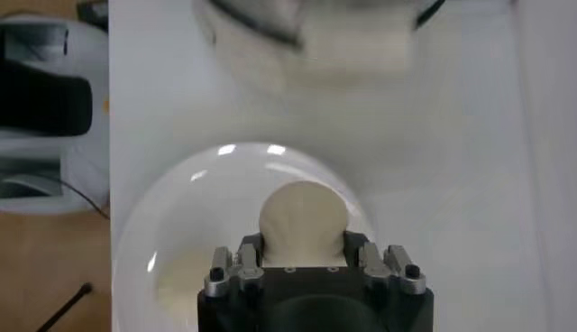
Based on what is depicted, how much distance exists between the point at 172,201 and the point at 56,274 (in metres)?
0.995

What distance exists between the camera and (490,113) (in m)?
0.440

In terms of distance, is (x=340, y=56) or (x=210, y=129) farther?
(x=210, y=129)

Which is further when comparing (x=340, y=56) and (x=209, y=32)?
(x=209, y=32)

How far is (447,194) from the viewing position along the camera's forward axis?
0.420 meters

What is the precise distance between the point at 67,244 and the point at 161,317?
92.6cm

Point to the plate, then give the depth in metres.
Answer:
(144, 244), 0.347 metres

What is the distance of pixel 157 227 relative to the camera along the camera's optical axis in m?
0.351

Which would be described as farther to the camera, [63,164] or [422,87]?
[63,164]

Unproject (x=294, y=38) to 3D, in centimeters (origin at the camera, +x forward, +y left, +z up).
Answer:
(25.8, -0.3, 11.6)

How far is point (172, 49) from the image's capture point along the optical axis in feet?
1.271

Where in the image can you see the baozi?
(302, 221)

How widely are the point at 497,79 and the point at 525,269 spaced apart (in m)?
0.283

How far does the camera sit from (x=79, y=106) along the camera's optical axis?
0.824 meters

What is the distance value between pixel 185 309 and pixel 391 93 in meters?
0.394

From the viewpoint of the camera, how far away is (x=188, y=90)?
1.266 feet

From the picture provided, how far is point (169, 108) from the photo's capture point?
381 mm

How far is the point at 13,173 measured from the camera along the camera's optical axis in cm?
81.4

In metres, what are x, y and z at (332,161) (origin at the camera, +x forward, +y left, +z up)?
(0.403, -0.056, 0.013)
